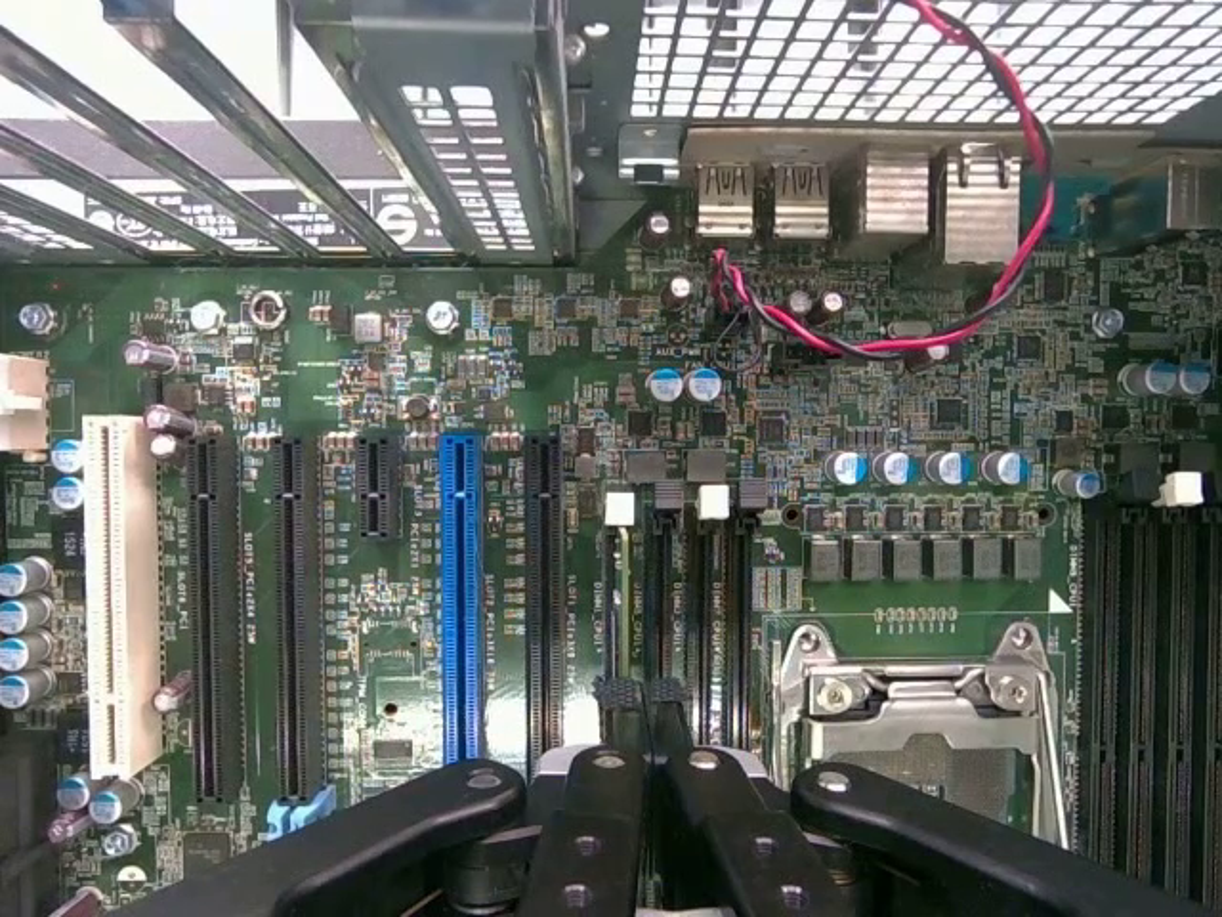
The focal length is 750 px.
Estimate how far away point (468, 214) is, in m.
0.148
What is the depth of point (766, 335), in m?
0.191
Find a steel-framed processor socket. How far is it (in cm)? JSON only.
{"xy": [927, 719], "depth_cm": 18.7}
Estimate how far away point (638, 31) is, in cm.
11.8
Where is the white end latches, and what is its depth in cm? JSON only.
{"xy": [617, 507], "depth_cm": 17.4}
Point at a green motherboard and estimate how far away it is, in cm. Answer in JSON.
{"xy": [919, 381], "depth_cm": 19.3}
